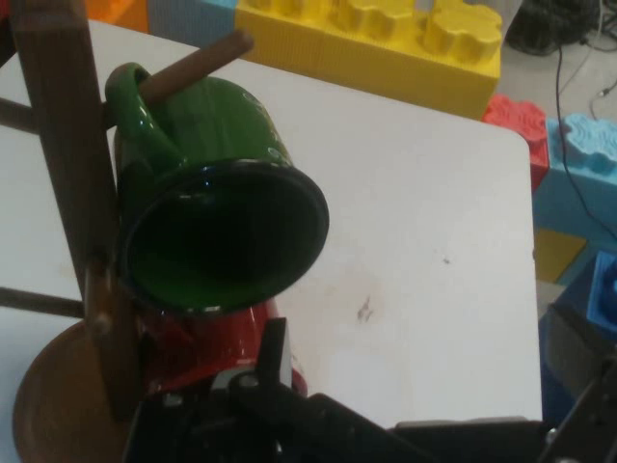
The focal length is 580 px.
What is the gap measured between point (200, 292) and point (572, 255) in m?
1.10

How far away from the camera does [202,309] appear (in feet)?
0.86

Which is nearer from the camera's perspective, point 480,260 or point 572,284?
point 480,260

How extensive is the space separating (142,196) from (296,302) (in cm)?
29.6

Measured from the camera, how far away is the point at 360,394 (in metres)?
0.46

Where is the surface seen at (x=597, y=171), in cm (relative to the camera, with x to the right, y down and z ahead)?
(51.9, -10.8, 106.2)

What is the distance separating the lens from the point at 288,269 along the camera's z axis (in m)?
0.27

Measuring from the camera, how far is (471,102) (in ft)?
3.31

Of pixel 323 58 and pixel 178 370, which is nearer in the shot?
pixel 178 370

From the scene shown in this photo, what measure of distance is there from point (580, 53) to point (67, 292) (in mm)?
2061

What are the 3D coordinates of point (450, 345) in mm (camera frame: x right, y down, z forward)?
(120, 98, 498)

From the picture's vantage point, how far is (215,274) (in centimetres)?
28.3

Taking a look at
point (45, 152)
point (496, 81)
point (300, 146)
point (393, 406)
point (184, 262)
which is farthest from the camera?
point (496, 81)

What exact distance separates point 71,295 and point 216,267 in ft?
0.78

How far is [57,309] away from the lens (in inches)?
11.68

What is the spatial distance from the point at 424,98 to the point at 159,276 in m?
0.84

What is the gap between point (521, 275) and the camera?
561 millimetres

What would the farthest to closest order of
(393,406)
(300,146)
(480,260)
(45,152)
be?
(300,146) → (480,260) → (393,406) → (45,152)

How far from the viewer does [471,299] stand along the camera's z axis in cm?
53.3

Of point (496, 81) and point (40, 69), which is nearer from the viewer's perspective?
point (40, 69)

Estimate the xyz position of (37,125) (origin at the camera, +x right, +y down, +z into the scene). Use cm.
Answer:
(-9.5, -3.7, 20.7)

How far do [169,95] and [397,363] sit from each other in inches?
12.91

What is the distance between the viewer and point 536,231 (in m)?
1.17
